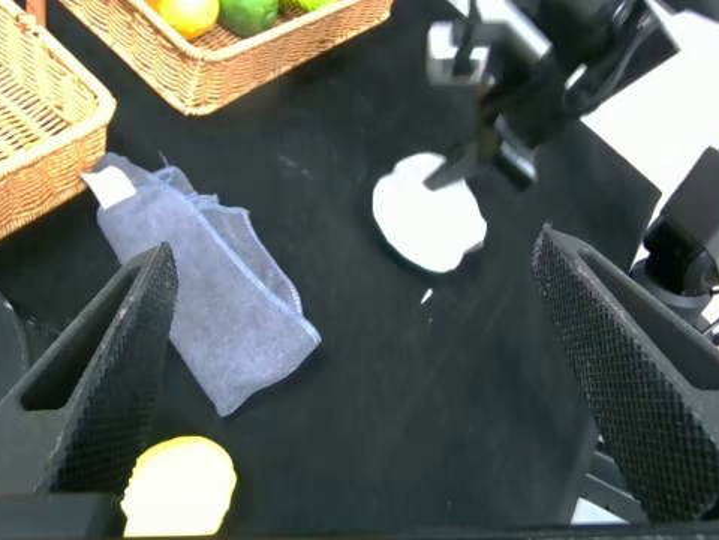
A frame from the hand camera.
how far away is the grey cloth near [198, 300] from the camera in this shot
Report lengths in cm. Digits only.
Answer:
32.8
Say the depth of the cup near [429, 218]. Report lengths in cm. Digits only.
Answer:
45.4
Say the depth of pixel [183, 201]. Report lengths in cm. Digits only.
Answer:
35.6
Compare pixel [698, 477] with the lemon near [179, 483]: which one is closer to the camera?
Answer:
pixel [698, 477]
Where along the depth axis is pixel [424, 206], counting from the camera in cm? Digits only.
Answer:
45.8
